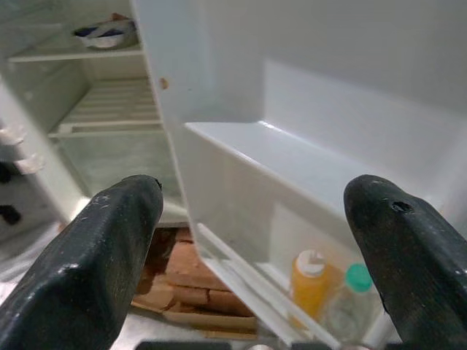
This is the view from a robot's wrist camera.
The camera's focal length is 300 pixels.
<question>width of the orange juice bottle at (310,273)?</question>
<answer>5.2 cm</answer>
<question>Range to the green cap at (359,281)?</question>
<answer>33.2 cm</answer>
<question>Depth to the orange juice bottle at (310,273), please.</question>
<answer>40.2 cm</answer>
